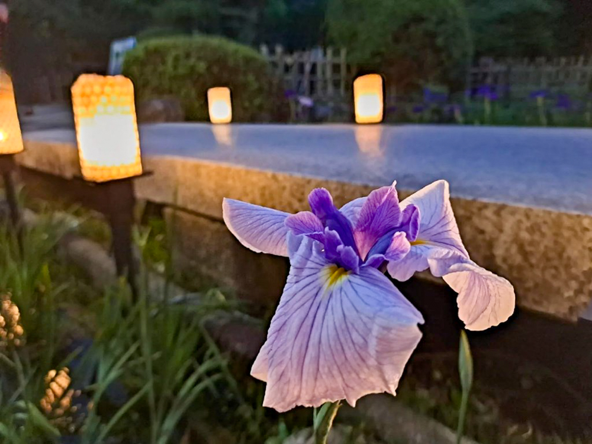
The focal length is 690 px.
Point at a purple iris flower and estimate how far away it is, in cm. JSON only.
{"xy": [355, 292], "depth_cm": 34.2}
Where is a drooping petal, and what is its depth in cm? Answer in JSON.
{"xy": [335, 333], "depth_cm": 33.3}
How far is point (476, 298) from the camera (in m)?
0.360
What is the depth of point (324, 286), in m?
0.351
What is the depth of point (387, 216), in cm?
36.8
